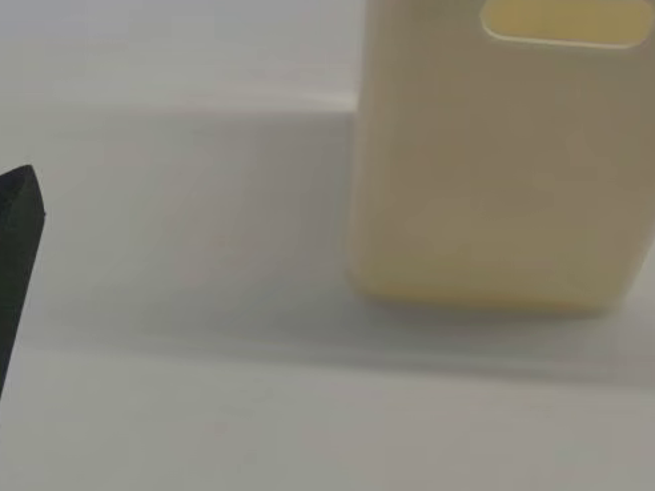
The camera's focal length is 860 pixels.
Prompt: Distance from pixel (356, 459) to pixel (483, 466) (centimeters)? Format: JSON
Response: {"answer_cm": 3.3}

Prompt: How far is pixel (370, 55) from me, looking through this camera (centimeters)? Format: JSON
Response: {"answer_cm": 22.1}

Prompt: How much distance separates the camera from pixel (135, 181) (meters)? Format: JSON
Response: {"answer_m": 0.309}

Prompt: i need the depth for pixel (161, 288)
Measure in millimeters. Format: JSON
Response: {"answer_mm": 268}

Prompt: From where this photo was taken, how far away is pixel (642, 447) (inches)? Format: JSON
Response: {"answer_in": 9.2}

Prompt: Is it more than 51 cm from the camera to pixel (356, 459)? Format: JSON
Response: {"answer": false}

